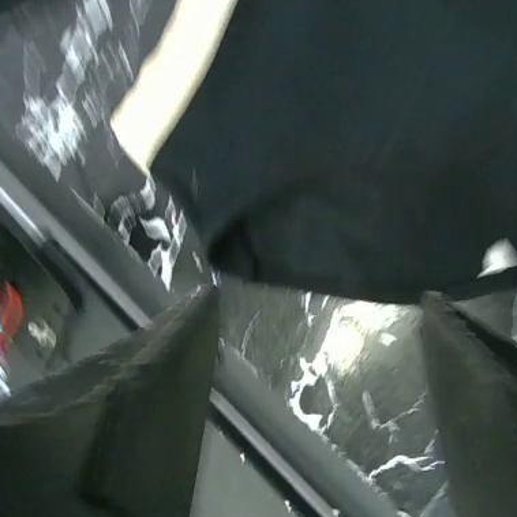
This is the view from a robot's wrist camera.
Q1. Forward gap along the gripper's axis between gripper tips and the black cloth located at (427, 64) in cm? A rough figure will do. Answer in JSON.
A1. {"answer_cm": 13}

Q2. Looking at the gripper, is the black cloth located at (427, 64) off to its left or its right? Answer in JSON.
A2. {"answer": "right"}

